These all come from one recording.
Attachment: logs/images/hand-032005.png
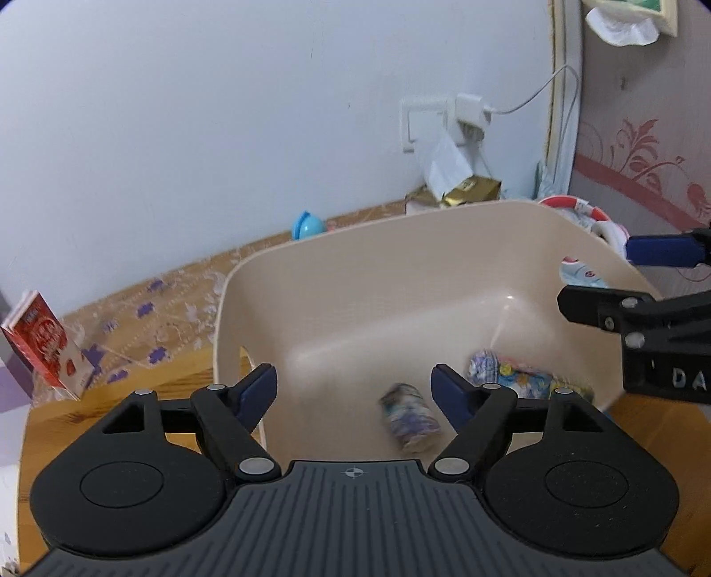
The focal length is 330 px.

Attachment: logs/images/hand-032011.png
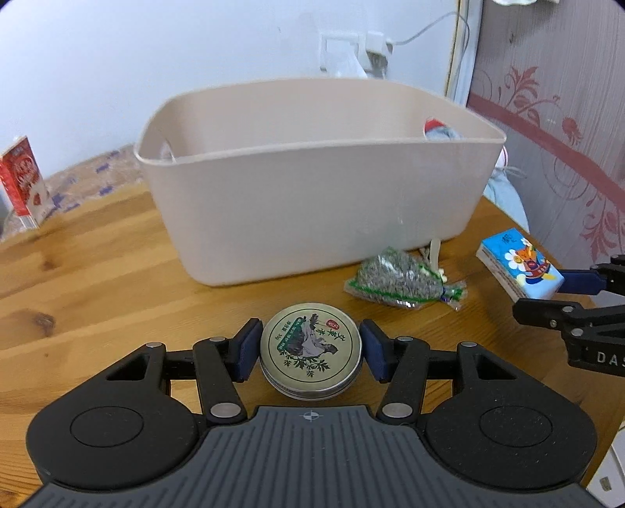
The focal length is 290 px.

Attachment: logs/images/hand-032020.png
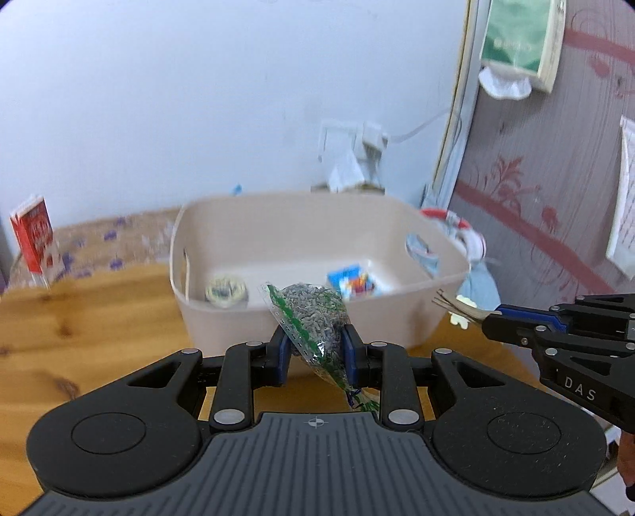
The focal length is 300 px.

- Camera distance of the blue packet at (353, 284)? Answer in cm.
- I'd estimate 35.7 cm.
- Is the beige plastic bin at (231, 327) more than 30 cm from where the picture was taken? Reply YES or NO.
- NO
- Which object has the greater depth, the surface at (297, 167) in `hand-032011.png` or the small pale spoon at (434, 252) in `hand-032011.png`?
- The small pale spoon at (434, 252) in `hand-032011.png` is more distant.
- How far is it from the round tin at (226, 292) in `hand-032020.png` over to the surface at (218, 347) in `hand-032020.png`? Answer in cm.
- Around 13.7 cm, point to point.
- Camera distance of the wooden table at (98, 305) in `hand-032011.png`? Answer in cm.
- Somewhere near 20.9 cm.
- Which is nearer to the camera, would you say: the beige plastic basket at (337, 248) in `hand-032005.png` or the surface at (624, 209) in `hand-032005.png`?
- Closer: the beige plastic basket at (337, 248) in `hand-032005.png`
